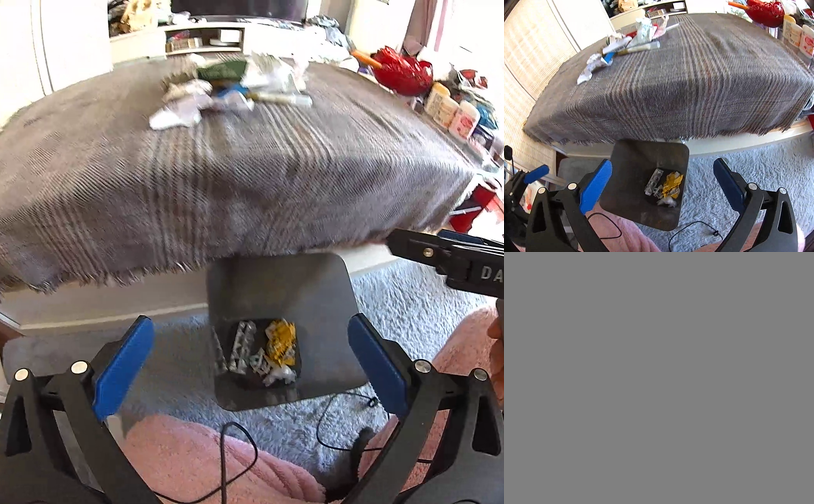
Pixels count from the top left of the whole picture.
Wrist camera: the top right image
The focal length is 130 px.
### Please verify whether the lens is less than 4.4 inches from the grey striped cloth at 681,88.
No

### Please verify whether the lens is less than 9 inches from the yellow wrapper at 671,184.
No

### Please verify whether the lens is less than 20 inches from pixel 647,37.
Yes

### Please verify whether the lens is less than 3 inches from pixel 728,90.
No

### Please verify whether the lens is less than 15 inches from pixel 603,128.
Yes

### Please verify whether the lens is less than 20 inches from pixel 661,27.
Yes

